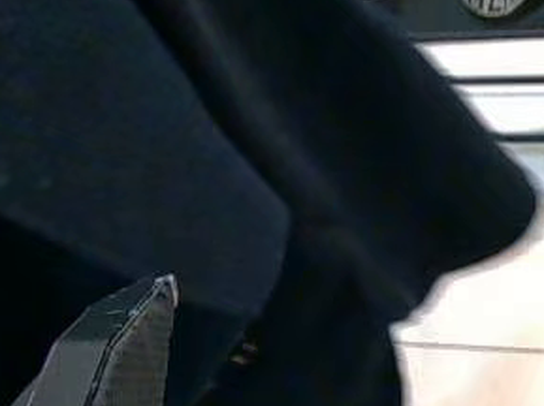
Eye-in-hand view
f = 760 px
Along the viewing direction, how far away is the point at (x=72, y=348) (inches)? 3.6 in
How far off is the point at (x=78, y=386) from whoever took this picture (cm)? 8.4 cm
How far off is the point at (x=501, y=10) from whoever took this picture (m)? 0.792 m
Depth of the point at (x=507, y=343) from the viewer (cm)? 80.8 cm
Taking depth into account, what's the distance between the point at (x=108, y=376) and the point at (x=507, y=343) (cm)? 78.4 cm
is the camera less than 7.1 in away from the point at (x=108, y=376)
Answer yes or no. yes
